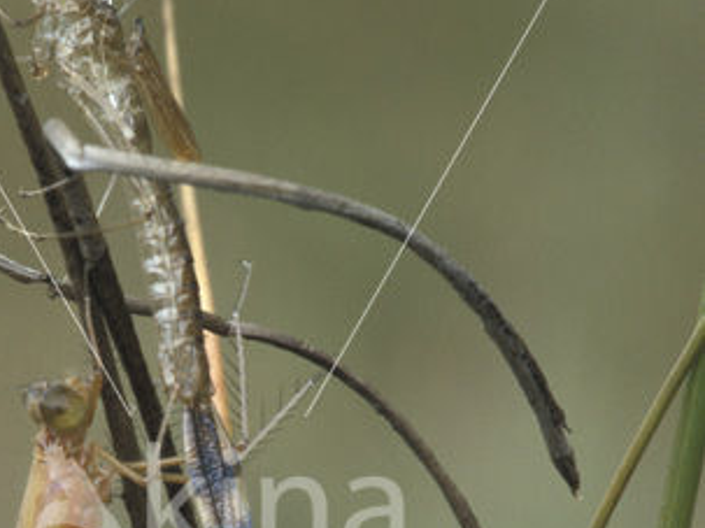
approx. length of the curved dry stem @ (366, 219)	23 millimetres.
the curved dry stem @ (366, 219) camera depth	86 millimetres.
